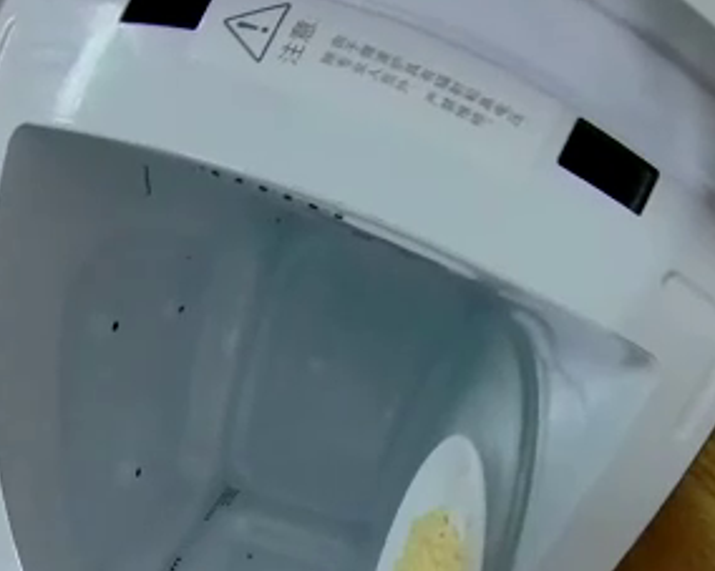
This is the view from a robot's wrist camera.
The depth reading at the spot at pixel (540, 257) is 2.9 inches.
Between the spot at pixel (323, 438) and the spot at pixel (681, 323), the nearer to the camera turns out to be the spot at pixel (681, 323).
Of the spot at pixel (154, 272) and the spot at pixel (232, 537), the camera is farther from the spot at pixel (232, 537).
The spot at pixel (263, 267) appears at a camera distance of 12.8 inches.
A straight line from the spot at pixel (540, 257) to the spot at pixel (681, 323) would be 1.6 inches long.
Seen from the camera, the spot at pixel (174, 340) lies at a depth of 10.0 inches.
